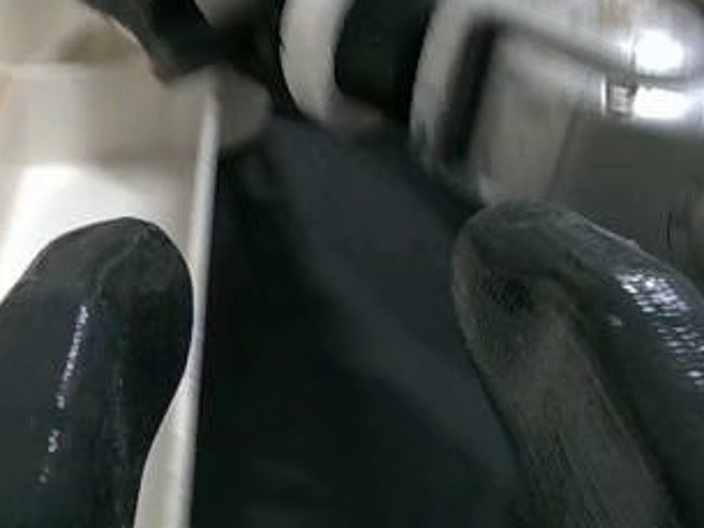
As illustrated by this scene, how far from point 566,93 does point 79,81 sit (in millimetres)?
130

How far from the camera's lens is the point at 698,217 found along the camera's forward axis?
0.20 metres

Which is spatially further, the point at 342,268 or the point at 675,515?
the point at 342,268

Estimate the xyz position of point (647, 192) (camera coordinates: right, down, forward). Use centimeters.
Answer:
(5.8, -1.5, 19.6)

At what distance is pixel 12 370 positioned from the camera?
66mm

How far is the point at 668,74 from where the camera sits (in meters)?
0.19

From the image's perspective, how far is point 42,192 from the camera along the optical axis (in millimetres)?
247

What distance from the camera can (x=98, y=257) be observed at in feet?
0.28

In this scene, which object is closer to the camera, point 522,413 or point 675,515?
point 675,515

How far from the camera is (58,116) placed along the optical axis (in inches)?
9.89

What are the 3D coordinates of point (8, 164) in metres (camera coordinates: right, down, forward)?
(-0.092, -0.026, 0.244)

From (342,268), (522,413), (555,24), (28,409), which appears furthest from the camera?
(342,268)

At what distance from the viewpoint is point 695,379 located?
68 millimetres

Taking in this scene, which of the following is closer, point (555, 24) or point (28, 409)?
point (28, 409)

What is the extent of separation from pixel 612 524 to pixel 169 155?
21.7cm

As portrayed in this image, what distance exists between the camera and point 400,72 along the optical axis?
0.690ft

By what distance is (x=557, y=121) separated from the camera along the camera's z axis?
193 millimetres

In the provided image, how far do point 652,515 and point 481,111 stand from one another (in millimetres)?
148

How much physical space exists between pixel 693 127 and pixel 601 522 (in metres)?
0.13

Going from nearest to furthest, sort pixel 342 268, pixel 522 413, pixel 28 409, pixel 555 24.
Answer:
pixel 28 409 → pixel 522 413 → pixel 555 24 → pixel 342 268

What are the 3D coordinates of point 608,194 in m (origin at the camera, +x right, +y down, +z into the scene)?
(0.051, -0.014, 0.198)

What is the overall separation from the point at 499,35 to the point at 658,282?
0.13 m
